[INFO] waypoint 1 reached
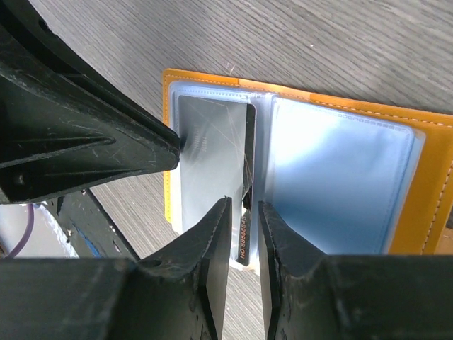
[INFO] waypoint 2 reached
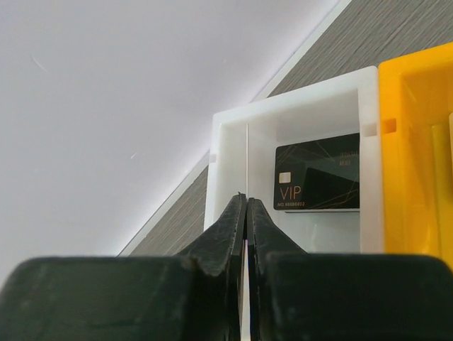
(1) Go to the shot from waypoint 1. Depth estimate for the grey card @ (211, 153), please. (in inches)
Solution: 6.5 inches
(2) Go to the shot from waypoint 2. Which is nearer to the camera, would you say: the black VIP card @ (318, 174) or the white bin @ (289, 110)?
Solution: the white bin
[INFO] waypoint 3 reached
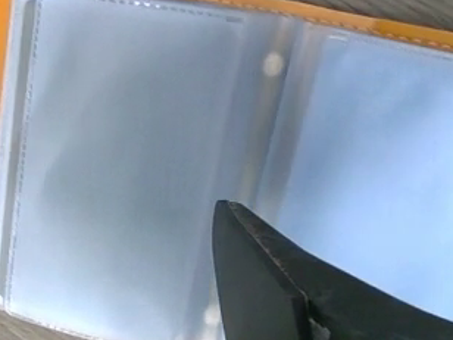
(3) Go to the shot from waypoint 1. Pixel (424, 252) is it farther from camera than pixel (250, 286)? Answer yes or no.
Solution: no
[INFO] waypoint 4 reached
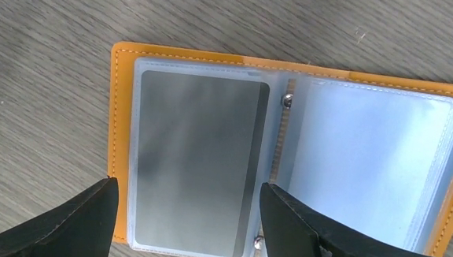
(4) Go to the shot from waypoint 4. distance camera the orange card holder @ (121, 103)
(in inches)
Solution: 6.3 inches
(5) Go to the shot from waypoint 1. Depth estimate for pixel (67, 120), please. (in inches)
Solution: 5.4 inches
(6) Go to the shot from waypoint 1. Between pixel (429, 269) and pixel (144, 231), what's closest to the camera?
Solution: pixel (429, 269)
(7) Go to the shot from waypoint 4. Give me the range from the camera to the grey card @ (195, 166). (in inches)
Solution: 6.0 inches
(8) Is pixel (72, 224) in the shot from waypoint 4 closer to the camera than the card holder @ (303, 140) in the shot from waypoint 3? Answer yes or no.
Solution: yes
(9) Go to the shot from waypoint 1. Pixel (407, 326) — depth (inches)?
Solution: 1.1 inches
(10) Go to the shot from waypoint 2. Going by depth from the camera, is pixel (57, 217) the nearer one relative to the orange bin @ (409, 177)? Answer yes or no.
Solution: no
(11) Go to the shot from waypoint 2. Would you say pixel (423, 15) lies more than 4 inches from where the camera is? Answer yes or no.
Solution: yes
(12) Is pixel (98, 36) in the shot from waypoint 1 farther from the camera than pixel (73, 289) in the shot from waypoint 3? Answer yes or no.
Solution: yes
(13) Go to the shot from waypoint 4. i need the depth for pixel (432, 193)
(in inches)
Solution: 5.8 inches
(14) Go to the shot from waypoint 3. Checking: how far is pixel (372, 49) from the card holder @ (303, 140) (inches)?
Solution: 1.0 inches
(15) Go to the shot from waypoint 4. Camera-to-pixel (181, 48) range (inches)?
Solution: 5.9 inches
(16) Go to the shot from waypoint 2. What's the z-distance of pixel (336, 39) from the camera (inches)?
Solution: 10.2 inches
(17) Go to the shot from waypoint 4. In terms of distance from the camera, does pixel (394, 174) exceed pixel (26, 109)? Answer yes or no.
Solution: no
